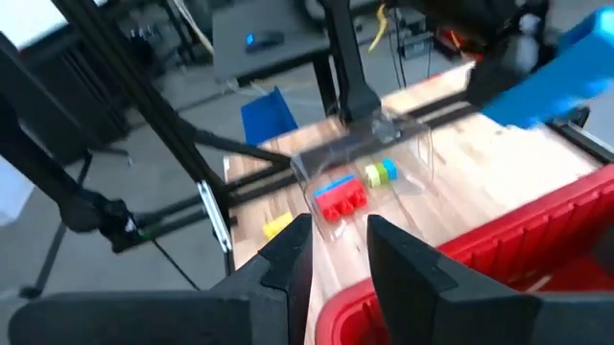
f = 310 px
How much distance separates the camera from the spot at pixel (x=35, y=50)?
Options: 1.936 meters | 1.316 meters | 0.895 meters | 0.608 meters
1.936 meters
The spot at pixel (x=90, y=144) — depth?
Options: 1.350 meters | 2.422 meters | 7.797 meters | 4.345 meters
2.422 meters
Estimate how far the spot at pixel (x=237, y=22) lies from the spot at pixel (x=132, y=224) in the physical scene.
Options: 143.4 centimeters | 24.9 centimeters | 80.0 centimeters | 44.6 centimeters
80.0 centimeters
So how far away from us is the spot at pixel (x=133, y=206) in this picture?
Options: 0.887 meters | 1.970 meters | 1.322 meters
1.970 meters
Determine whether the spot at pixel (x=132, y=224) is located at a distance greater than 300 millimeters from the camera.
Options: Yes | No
Yes
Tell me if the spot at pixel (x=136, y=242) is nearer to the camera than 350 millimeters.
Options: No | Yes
No
